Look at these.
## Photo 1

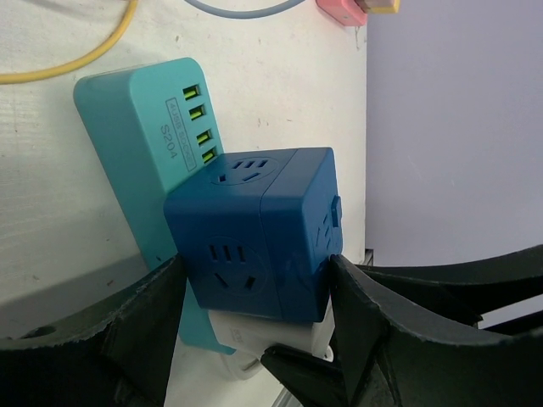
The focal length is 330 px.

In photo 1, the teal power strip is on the left.
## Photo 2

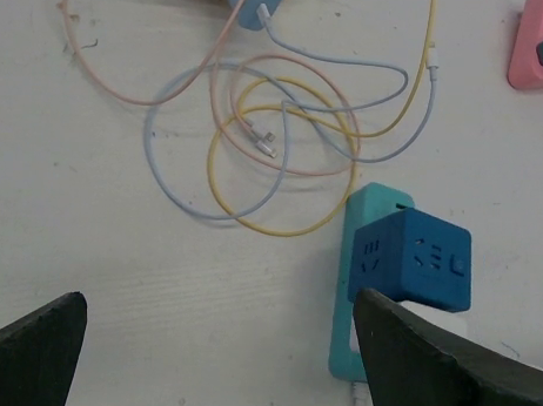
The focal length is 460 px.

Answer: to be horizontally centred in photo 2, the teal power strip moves left.
